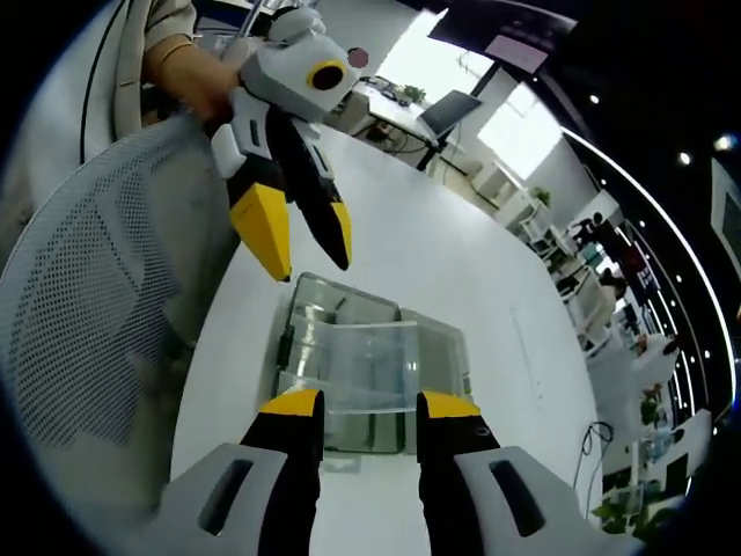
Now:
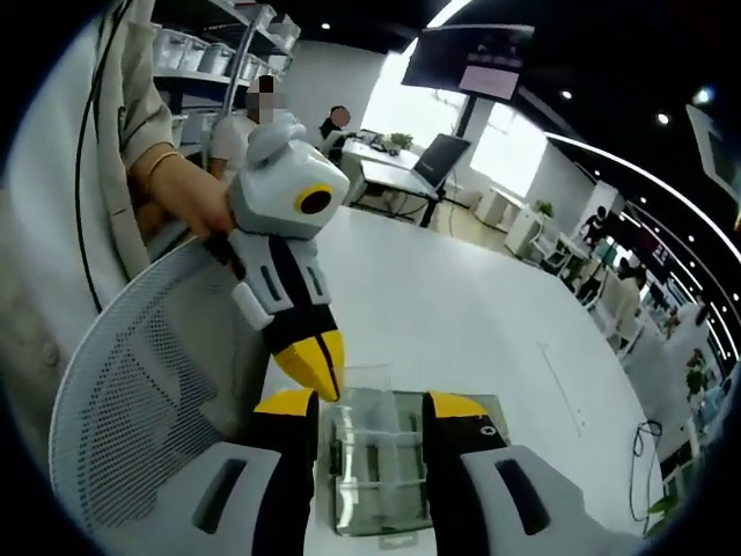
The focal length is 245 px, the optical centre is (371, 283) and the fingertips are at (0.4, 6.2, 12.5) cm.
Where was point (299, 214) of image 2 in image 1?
[307, 88]
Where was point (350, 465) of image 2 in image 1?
[301, 364]
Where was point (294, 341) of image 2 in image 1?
[257, 181]
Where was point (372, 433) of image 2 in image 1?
[329, 334]
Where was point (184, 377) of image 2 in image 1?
[151, 261]
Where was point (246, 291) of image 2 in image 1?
[226, 130]
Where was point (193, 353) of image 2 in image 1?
[165, 238]
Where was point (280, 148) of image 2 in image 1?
[301, 33]
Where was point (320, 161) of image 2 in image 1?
[338, 47]
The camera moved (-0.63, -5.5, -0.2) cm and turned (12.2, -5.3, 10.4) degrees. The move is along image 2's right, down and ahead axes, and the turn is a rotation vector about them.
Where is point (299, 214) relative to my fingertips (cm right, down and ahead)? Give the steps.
Same point in image 1: (307, 88)
Lens distortion: too large to triangulate
Estimated depth ≈ 15.9 cm
Right of the camera ≈ -4.9 cm
Down from the camera ≈ -4.7 cm
Offset = (right, down, depth) - fingertips = (-4.9, -4.7, 15.9) - (0.4, 6.2, 12.5) = (-5.3, -10.9, 3.4) cm
Between the fingers? no
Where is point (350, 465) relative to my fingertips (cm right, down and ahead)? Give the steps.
Same point in image 1: (301, 364)
Lens distortion: too large to triangulate
Estimated depth ≈ 20.9 cm
Right of the camera ≈ -2.2 cm
Down from the camera ≈ 19.4 cm
Offset = (right, down, depth) - fingertips = (-2.2, 19.4, 20.9) - (0.4, 6.2, 12.5) = (-2.6, 13.2, 8.4) cm
Between the fingers? no
